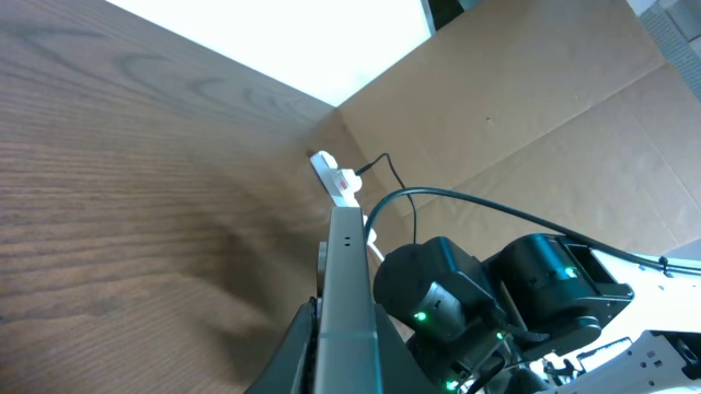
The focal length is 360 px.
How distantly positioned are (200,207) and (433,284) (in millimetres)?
257

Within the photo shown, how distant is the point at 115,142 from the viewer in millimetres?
322

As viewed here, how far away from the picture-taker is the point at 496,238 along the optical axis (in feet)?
3.267

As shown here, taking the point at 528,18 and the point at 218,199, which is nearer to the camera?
the point at 218,199

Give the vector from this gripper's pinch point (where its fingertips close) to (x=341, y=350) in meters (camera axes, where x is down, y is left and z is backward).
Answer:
(-0.004, 0.002, 0.026)

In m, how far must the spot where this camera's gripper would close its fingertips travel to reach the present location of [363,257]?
0.018

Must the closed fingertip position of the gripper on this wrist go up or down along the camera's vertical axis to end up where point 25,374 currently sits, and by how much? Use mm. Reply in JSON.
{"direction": "down", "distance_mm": 62}

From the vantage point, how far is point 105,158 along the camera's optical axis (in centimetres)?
30.5

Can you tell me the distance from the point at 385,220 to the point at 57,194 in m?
0.753

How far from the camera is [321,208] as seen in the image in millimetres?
643

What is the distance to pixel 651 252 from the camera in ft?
2.909

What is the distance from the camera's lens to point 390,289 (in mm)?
269

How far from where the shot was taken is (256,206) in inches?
18.33

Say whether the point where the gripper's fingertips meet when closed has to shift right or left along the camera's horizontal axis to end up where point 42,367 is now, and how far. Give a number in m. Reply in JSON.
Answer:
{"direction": "left", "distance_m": 0.174}

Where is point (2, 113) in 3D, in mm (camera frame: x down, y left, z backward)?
(-60, 250, -251)

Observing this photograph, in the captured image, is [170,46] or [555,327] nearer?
[555,327]

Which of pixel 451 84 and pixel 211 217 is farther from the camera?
pixel 451 84

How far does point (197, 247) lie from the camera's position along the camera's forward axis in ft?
1.119

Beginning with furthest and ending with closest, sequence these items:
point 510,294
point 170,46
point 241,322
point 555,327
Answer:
point 170,46 > point 241,322 > point 510,294 > point 555,327

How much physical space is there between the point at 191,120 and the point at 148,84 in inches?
2.35

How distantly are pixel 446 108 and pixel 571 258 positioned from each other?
80.6cm

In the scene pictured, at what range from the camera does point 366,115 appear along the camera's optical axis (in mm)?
1096

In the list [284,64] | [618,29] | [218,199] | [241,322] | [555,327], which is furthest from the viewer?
[618,29]

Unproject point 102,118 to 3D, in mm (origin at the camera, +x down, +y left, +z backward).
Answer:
(-72, 231, -323)

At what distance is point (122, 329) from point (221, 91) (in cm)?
40.2

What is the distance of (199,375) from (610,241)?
1012 mm

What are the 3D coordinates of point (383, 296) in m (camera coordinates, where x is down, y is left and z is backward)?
(0.075, -0.023, -0.272)
